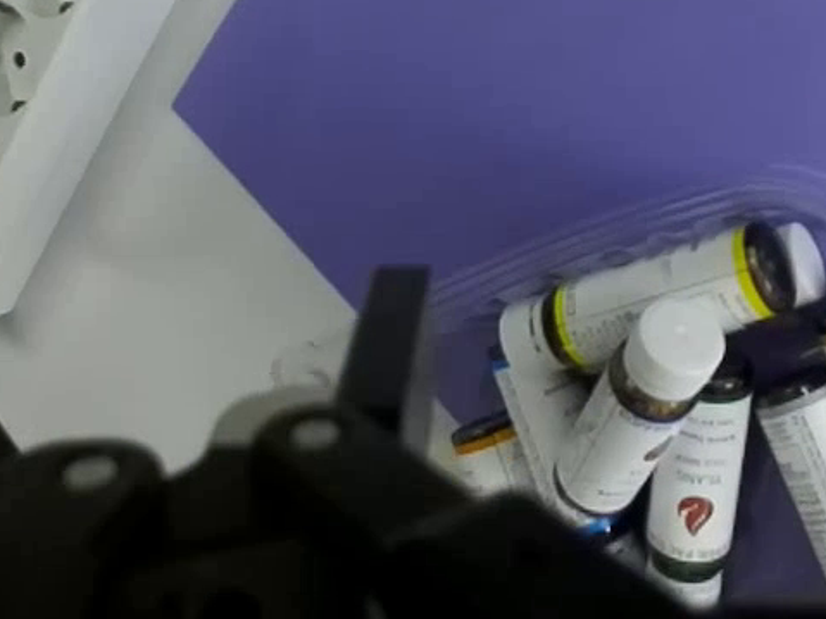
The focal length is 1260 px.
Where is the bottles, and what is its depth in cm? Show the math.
Position in the image: (699, 487)
Edges: (654, 481), (741, 494)
Span in pixels = sqrt((741 - 654)^2 + (494 - 481)^2) = 88 px
Physical span: about 2.4 cm
Depth = focal length * physical span / span in pixels = 1260 * 2.4 / 88 = 34.4 cm
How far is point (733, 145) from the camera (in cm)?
35.5
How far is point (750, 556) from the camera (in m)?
0.364
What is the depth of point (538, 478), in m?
0.364
